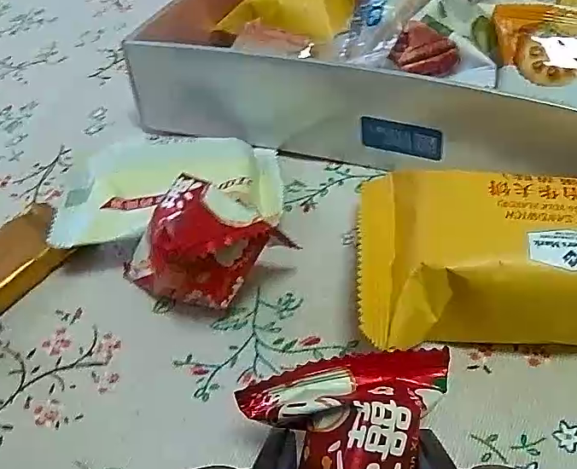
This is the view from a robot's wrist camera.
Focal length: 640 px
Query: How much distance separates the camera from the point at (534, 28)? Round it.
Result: 0.22 metres
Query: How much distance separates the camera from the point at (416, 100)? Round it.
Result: 0.22 metres
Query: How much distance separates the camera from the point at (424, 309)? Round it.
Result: 0.16 metres
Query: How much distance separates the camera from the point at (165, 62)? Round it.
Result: 0.26 metres
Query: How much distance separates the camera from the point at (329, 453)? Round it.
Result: 0.12 metres
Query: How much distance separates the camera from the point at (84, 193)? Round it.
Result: 0.23 metres
